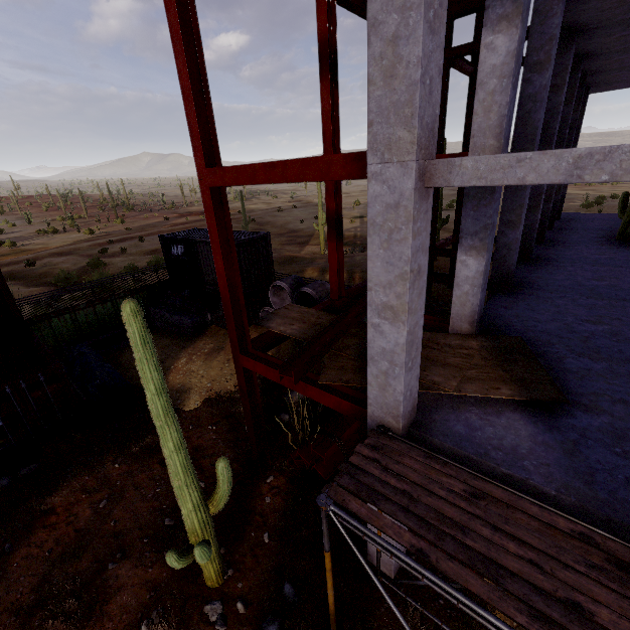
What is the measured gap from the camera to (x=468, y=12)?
9.22 meters

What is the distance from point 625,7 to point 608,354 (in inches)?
401

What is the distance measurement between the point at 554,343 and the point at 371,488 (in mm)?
6040

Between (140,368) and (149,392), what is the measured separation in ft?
1.36

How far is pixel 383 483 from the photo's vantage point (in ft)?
13.5

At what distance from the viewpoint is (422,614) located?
609cm

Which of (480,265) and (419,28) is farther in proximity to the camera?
(480,265)

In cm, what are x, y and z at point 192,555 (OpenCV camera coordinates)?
(-224, 441, 593)

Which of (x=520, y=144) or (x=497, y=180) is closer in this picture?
(x=497, y=180)

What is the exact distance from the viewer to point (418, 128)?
3416 millimetres

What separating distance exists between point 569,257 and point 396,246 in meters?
13.9

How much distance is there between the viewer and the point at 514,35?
5558 mm

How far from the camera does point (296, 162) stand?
4.67 m

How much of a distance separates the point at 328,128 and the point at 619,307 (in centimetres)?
941

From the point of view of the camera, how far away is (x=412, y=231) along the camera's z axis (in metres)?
3.84

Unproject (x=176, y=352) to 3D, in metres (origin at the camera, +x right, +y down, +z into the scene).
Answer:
(-6.52, 1.77, 15.21)

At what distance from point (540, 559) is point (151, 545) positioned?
25.7 feet

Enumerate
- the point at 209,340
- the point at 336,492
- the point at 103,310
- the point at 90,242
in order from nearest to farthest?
the point at 336,492
the point at 209,340
the point at 103,310
the point at 90,242

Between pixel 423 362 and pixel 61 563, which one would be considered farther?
pixel 61 563

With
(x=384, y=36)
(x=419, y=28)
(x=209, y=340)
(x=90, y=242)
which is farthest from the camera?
(x=90, y=242)

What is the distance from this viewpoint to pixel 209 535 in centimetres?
615

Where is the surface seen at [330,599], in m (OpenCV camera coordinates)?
(0.24, 4.28, 4.85)

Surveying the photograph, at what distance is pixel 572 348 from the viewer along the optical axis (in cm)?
717
